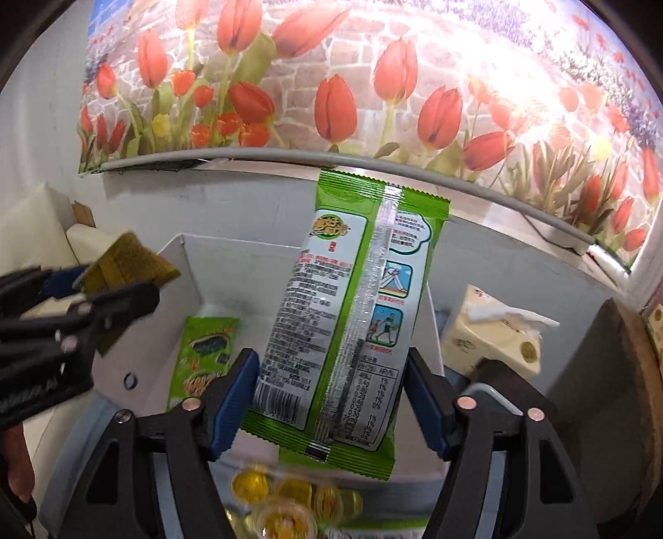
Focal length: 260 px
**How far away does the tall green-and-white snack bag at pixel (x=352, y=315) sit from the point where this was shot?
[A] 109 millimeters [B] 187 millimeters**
[A]

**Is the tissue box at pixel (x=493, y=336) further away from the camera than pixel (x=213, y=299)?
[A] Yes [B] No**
[B]

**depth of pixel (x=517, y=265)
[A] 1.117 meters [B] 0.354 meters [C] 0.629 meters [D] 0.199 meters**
[B]

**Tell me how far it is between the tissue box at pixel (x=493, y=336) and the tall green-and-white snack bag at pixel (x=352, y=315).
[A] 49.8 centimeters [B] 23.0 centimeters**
[B]

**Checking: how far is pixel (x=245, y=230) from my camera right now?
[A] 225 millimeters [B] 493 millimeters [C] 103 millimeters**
[B]

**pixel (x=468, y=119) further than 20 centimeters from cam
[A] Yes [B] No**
[A]

